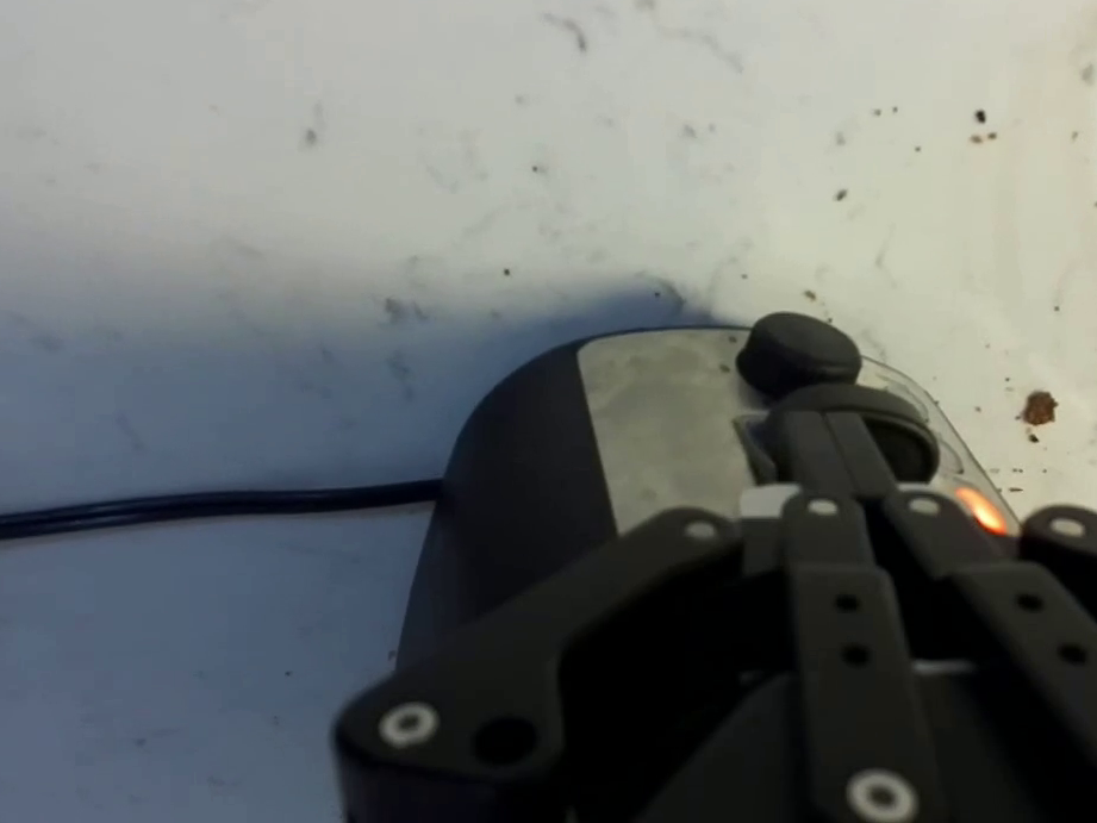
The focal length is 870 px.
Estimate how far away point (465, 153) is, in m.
0.203
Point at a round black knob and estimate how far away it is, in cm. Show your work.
Location: (797, 354)
Edge pixels: (736, 365), (851, 338)
Size in the image = √((851 − 736)² + (365 − 338)²) = 118 px
Real size ≈ 2.9 cm
Distance from the camera = focal length × real size / size in the image = 870 × 2.9 / 118 = 21.4 cm
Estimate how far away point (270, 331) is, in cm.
22.0
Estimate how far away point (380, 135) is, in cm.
19.8
